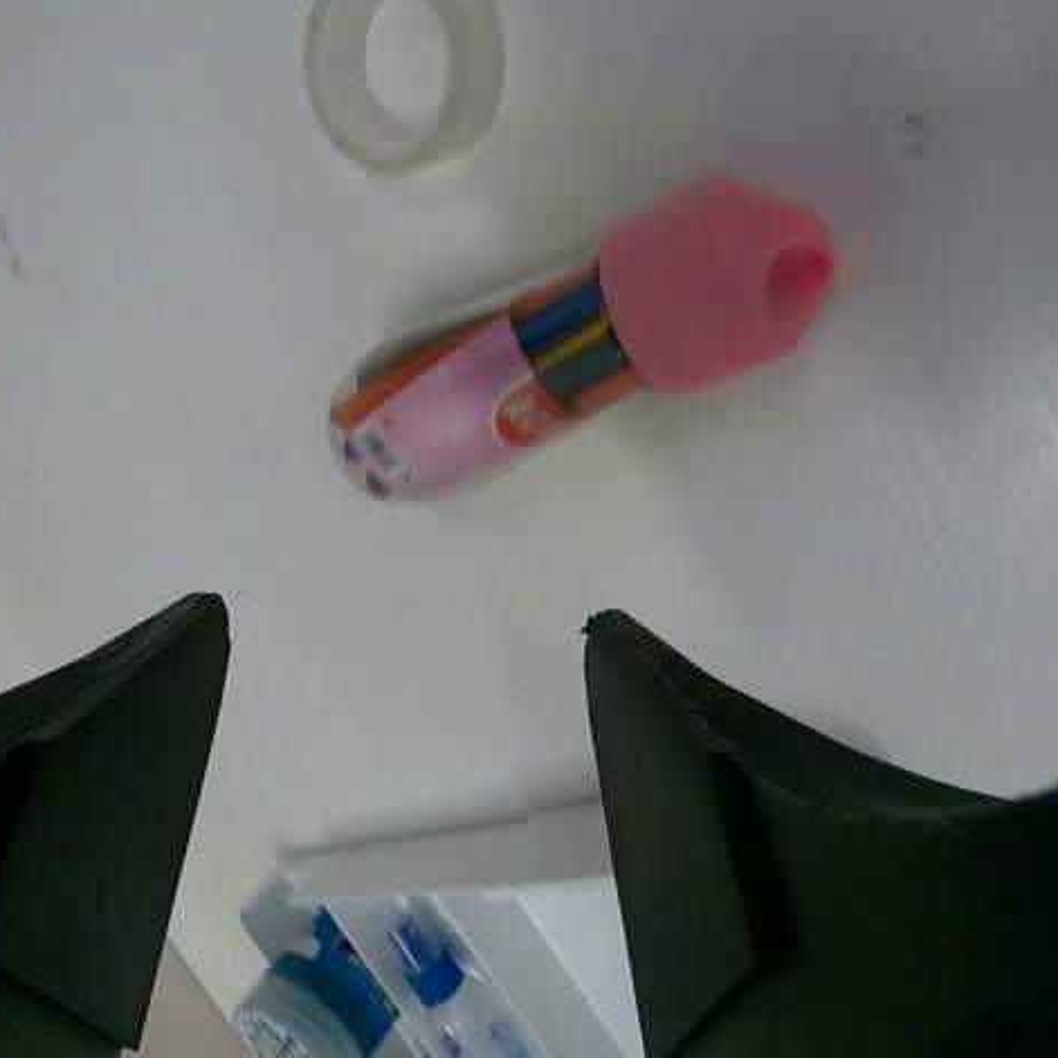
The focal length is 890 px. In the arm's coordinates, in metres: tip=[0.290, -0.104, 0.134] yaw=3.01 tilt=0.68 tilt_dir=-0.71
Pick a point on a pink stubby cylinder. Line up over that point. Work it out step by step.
Pink stubby cylinder: pixel (585, 351)
Spot straight below the gripper: (675, 400)
Offset right in the picture ≈ -0.009 m
Offset up in the picture ≈ 0.023 m
Picture right, in the arm's axes = (cos(yaw), sin(yaw)) = (cos(3.01), sin(3.01)) = (-0.991, 0.131)
Picture up, in the arm's axes = (-sin(yaw), cos(yaw)) = (-0.131, -0.991)
Move = offset right × picture right + offset up × picture up = -0.009 × (-0.991, 0.131) + 0.023 × (-0.131, -0.991) = (0.006, -0.024) m
New position = tip + move = (0.290, -0.104) + (0.006, -0.024) = (0.296, -0.128) m
Length of the move = √(0.006² + (-0.024)²) = 0.025 m
Lined up to begin with (within 0.02 m)? 0.025 ≥ 0.02, so no
